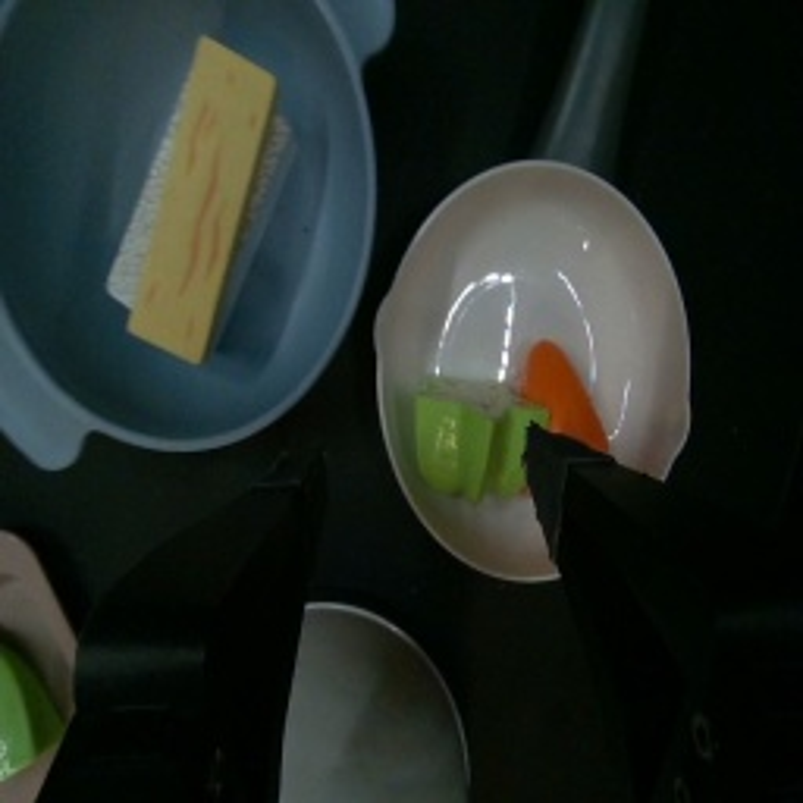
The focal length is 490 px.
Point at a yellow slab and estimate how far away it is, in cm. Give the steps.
Position in the image: (230, 101)
Opposite edges: (164, 191), (243, 212)
Size in the image = √((243 − 164)² + (212 − 191)²) = 82 px
Actual size ≈ 2.5 cm
Depth = focal length × actual size / size in the image = 490 × 2.5 / 82 = 14.9 cm
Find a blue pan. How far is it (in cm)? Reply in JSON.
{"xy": [89, 89], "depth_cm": 17.3}
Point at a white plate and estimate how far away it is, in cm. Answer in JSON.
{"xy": [519, 255], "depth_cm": 20.6}
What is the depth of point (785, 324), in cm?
21.4
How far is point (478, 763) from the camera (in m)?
0.228
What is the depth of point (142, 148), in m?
0.188
